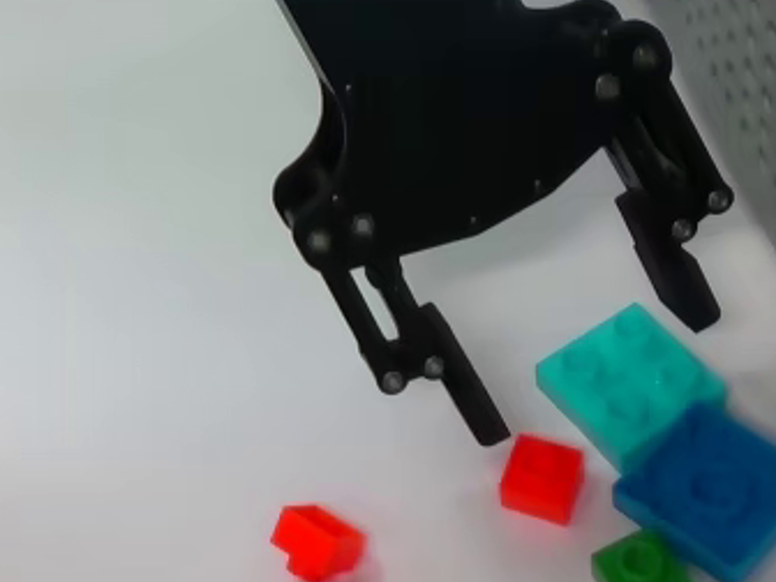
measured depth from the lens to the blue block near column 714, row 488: 12 inches
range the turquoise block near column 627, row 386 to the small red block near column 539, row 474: 1 inch
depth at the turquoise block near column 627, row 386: 13 inches
